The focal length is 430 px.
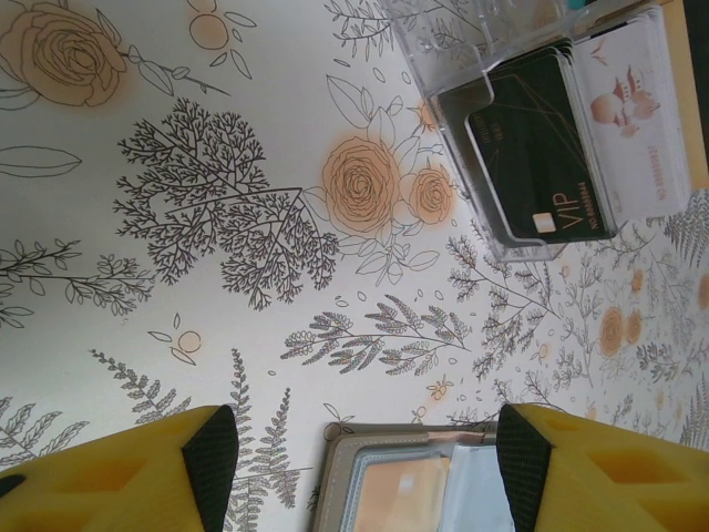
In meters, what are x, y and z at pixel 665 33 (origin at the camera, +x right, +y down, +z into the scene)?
(0.123, -0.094, 0.172)

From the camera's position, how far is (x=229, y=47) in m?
0.14

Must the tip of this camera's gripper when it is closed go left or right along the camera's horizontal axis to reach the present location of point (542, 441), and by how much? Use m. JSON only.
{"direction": "right", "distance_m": 0.029}

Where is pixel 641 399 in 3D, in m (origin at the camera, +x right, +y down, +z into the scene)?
(0.251, 0.118, 0.378)

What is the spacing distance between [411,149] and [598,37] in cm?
8.8

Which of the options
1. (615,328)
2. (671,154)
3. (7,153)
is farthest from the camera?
(615,328)

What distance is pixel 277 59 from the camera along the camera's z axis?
15.5 centimetres

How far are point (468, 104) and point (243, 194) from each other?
11.8cm

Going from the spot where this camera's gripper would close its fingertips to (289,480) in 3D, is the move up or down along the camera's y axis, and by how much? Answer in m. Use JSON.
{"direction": "down", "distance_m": 0.051}

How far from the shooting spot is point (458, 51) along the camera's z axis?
210mm

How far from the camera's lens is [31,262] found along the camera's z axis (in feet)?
0.38

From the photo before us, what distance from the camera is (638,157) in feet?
0.63

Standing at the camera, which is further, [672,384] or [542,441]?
[672,384]

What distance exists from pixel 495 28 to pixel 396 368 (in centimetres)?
18.3

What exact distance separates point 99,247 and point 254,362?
64 millimetres

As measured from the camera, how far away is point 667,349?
1.333ft

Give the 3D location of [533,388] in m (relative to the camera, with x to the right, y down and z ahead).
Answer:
(0.111, 0.077, 0.272)

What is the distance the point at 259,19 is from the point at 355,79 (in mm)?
43

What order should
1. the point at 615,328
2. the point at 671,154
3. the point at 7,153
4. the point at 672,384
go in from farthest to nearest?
the point at 672,384, the point at 615,328, the point at 671,154, the point at 7,153

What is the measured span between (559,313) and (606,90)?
5.85 inches

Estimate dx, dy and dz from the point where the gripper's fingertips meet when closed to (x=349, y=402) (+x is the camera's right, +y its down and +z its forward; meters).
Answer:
(-0.006, 0.024, 0.092)

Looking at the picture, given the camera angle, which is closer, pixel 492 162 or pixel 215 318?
pixel 215 318

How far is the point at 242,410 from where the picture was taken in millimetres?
157

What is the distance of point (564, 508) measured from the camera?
2.54 inches

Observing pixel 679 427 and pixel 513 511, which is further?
pixel 679 427

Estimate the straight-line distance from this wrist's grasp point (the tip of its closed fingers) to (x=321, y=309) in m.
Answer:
0.08

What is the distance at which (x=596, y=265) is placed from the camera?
31.0 cm
